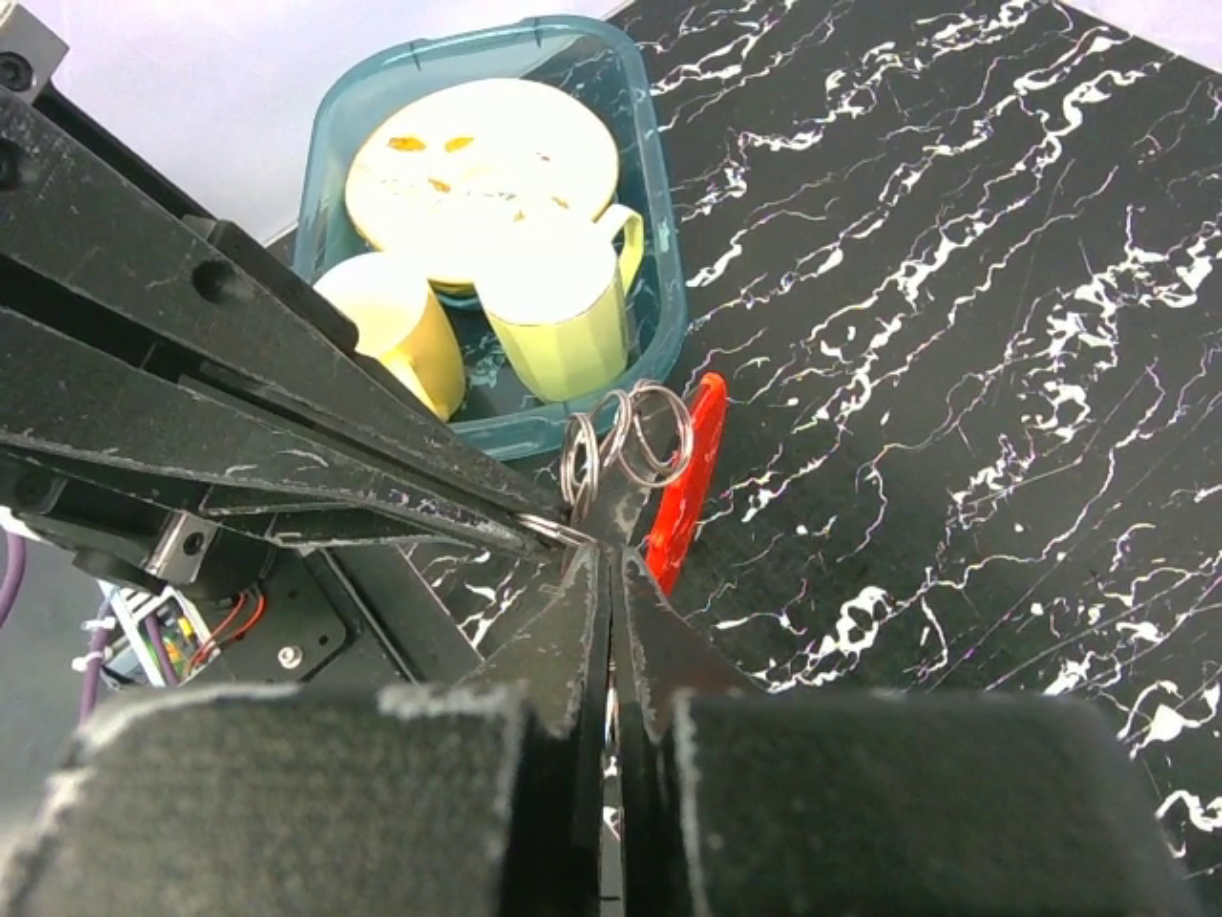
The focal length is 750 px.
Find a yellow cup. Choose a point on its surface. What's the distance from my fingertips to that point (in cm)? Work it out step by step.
Where the fingertips would meet: at (609, 564), depth ≈ 14.9 cm
Yellow cup: at (396, 314), depth ≈ 43.4 cm
Forward = object depth − fingertip depth = 43.4 − 14.9 = 28.5 cm
Right of the fingertips ≈ -12.8 cm
Down from the fingertips ≈ -10.8 cm
Distance = √(forward² + right² + down²) = √(28.5² + (-12.8)² + (-10.8)²) = 33.1 cm
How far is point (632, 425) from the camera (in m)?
0.16
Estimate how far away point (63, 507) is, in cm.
15.1
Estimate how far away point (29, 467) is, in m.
0.14
